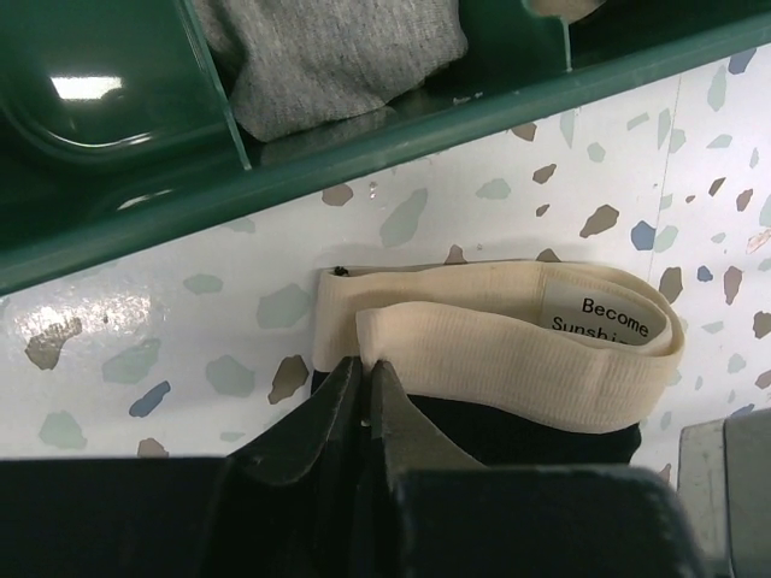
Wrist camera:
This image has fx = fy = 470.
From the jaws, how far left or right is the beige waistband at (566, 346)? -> right: 6.2 centimeters
